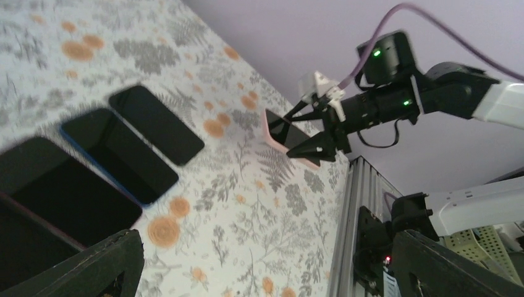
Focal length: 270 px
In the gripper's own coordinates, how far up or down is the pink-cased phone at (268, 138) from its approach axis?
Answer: Down 3.9 in.
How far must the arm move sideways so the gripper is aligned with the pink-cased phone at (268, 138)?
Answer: Right 0.1 in.
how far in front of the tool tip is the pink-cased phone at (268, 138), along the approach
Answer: 12.9 in.
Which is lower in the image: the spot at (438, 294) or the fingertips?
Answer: The spot at (438, 294).
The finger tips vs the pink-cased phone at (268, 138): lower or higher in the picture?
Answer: Lower.
